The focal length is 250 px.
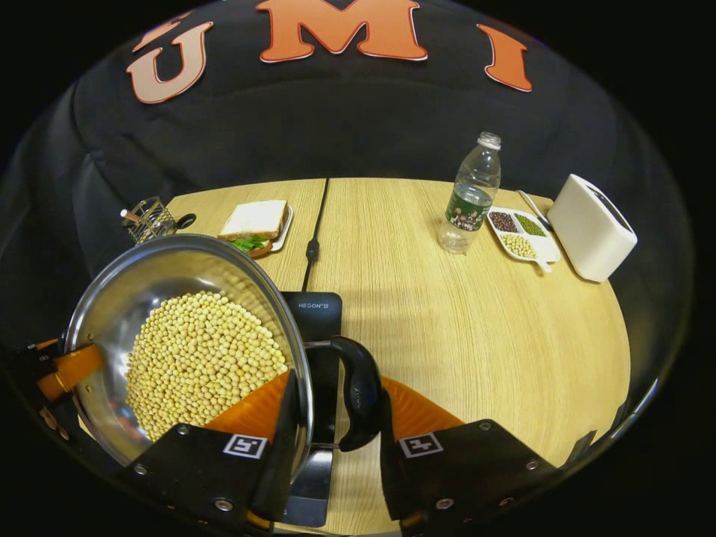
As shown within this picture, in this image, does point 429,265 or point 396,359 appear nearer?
point 396,359

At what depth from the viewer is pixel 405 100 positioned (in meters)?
0.369

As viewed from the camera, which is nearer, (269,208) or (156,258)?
(156,258)

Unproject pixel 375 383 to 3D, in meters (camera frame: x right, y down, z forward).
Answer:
(0.011, 0.068, 0.112)

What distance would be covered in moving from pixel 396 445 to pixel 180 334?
211mm

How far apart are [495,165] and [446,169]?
30.4 cm

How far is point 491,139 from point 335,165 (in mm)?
365

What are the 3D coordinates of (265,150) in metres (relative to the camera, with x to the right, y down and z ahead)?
(-0.201, -0.310, 0.453)

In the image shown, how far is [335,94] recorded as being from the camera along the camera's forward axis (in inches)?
14.10

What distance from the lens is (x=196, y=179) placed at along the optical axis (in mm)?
465

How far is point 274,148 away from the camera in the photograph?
0.452m

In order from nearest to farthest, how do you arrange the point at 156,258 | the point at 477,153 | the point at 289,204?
the point at 156,258, the point at 477,153, the point at 289,204

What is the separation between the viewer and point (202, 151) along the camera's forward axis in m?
0.413

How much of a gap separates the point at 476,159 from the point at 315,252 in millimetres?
254

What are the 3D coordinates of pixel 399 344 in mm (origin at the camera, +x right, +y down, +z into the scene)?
(48, 96, 254)

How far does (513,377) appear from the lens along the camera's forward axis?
0.719 feet

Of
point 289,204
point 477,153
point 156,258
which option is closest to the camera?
point 156,258

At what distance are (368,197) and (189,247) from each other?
336 millimetres

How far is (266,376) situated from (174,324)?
0.116 meters

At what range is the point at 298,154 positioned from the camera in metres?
0.467

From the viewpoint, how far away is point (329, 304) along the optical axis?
24.9cm

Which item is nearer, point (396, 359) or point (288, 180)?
point (396, 359)

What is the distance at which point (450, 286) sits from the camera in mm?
306
